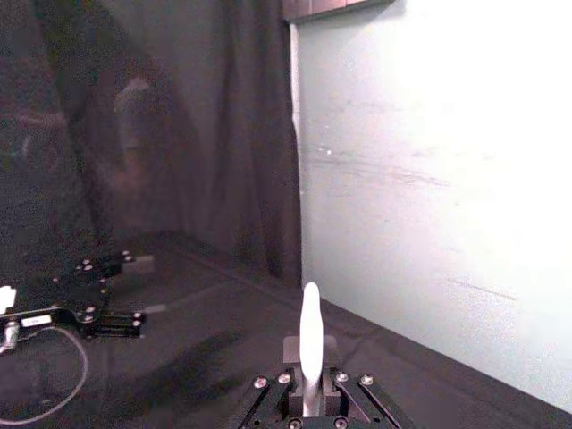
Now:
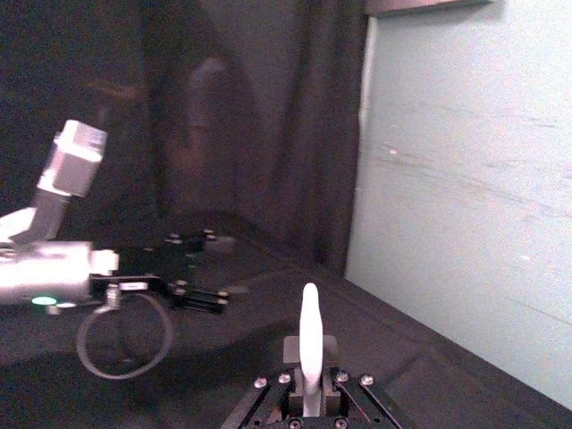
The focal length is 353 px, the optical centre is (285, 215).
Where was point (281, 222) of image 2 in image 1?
[230, 234]
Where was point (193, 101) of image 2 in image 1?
[119, 122]
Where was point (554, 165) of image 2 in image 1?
[472, 148]
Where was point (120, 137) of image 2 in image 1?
[43, 166]
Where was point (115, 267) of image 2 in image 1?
[13, 304]
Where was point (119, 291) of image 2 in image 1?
[18, 329]
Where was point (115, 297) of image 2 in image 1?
[12, 335]
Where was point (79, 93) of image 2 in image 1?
out of view
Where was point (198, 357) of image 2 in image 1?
[125, 384]
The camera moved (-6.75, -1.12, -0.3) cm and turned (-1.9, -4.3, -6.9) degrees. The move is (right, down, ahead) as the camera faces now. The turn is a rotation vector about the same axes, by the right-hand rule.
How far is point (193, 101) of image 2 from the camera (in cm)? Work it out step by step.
Match in image 1: (119, 122)
Lens distortion: small
With the camera's turn undone = (119, 122) rotated by (1.9, 4.3, 6.9) degrees = (161, 95)
Shift in x = 161 - 193 = -32 px
Pixels from centre = 161 - 285 = -124 px
Depth = (focal length * move right - pixels from centre * move ahead) / shift = (353 * (-6.75) - (-124) * (-0.3)) / (-32) = (-2382.75 - 37.2) / (-32) = -2419.95 / (-32) = 75.6 cm
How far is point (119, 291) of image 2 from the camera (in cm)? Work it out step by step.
Match in image 1: (18, 329)
Lens distortion: small
With the camera's turn undone = (18, 329) rotated by (1.9, 4.3, 6.9) degrees = (49, 281)
Shift in x = 49 - 119 = -70 px
Pixels from centre = 49 - 285 = -236 px
Depth = (focal length * move right - pixels from centre * move ahead) / shift = (353 * (-6.75) - (-236) * (-0.3)) / (-70) = (-2382.75 - 70.8) / (-70) = -2453.55 / (-70) = 35.1 cm
